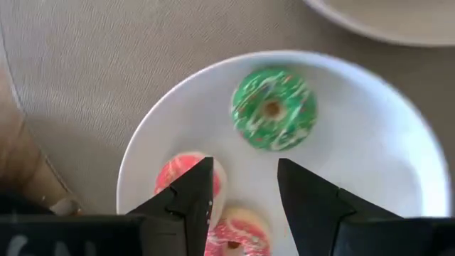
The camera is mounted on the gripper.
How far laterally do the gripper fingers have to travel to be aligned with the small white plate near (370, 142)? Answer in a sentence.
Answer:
The left-right offset of the small white plate near (370, 142) with respect to the end effector is 7.9 centimeters to the right.
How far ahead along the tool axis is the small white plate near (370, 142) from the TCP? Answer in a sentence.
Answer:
To be level with the small white plate near (370, 142), the gripper must still advance 3.7 centimeters.
